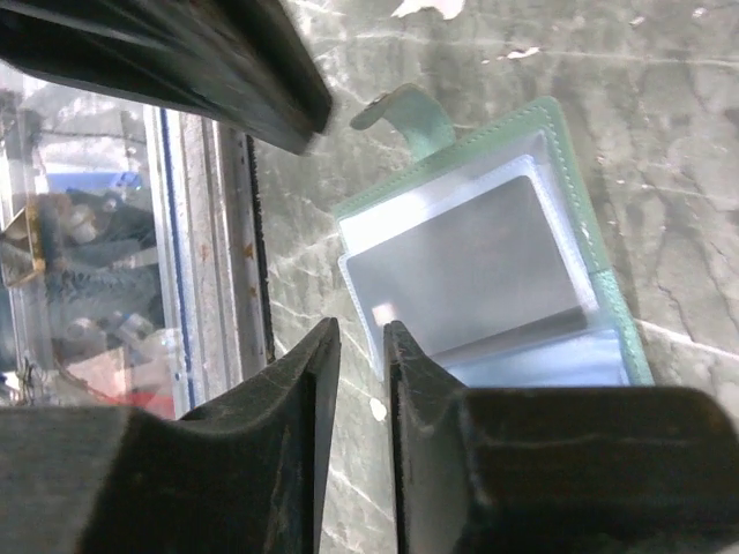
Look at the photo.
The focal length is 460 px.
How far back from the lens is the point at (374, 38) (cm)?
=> It's 19.6 cm away.
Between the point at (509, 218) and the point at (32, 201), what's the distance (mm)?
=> 594 mm
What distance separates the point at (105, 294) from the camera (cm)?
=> Roughly 42.0 cm.
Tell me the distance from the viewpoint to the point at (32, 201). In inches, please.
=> The point at (32, 201) sits about 21.0 in away.
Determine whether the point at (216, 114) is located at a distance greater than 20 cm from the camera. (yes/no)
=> No.
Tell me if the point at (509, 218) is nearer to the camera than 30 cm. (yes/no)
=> Yes.
